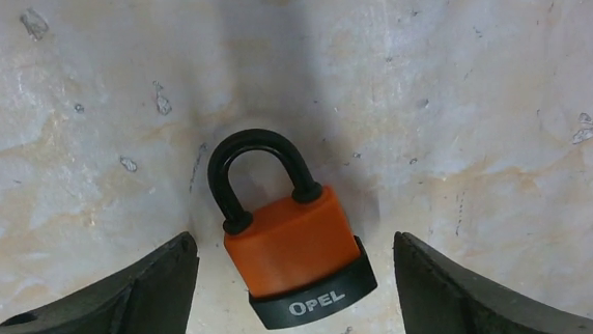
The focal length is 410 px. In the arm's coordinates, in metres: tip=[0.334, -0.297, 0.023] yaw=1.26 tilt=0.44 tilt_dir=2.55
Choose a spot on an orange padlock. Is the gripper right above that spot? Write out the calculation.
Orange padlock: pixel (301, 260)
Going straight down, the gripper lands at: (296, 243)
Error right in the picture ≈ 0.001 m
Error up in the picture ≈ 0.001 m
Picture right, in the arm's axes = (cos(yaw), sin(yaw)) = (cos(1.26), sin(1.26)) = (0.306, 0.952)
Picture up, in the arm's axes = (-sin(yaw), cos(yaw)) = (-0.952, 0.306)
Move = error right × picture right + error up × picture up = 0.001 × (0.306, 0.952) + 0.001 × (-0.952, 0.306) = (-0.001, 0.001) m
Goal = tip + move = (0.334, -0.297) + (-0.001, 0.001) = (0.333, -0.296) m
Distance to move = √((-0.001)² + 0.001²) = 0.001 m
Lined up (within 0.02 m)? 0.001 < 0.02, so yes
